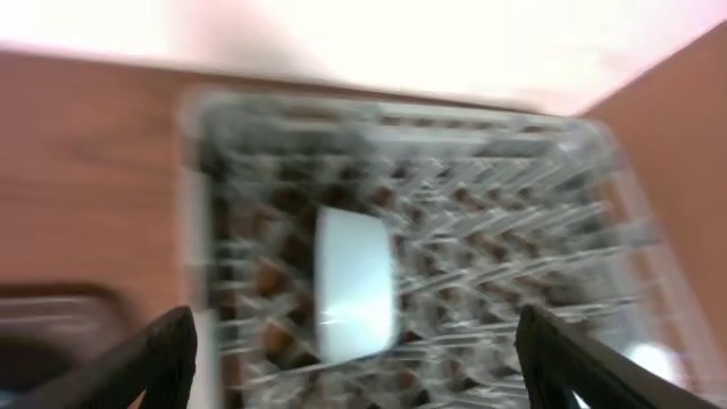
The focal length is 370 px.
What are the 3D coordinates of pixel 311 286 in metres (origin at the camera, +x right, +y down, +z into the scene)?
(-0.046, 0.080, 0.350)

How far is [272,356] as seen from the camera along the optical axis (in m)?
0.32

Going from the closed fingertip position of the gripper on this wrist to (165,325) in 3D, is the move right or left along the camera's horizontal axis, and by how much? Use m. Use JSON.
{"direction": "left", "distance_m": 0.041}

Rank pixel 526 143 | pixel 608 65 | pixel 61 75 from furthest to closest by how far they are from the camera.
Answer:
1. pixel 608 65
2. pixel 526 143
3. pixel 61 75

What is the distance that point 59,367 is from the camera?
0.877 feet

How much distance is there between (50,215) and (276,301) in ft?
0.65

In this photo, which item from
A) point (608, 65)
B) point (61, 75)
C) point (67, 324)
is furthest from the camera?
point (608, 65)

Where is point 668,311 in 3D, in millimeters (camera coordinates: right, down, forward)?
(343, 121, 406)

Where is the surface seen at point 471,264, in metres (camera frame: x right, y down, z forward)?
(0.127, 0.070, 0.418)

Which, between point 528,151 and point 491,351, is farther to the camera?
point 528,151

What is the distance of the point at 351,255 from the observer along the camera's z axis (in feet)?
0.86

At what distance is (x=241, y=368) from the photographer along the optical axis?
0.30 metres

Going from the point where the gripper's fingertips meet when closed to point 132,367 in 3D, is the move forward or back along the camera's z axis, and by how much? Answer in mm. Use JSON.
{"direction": "back", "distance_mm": 29}

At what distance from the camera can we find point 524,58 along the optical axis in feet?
1.52

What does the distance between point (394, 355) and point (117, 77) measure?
1.264ft

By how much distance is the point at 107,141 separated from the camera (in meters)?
0.34

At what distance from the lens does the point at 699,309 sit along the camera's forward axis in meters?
0.44

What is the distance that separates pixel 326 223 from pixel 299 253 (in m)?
0.10

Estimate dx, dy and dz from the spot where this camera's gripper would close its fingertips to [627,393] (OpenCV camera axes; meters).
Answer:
(0.043, -0.004, -0.037)

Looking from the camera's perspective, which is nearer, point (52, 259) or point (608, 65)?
point (52, 259)

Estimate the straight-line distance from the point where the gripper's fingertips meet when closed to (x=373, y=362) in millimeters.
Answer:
271

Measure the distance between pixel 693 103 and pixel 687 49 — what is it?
0.07m

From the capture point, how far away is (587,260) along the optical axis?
457 mm

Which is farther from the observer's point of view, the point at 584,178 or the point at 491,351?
the point at 584,178

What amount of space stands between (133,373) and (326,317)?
0.19 metres

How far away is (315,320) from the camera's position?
1.111 feet

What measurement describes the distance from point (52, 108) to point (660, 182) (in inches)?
28.05
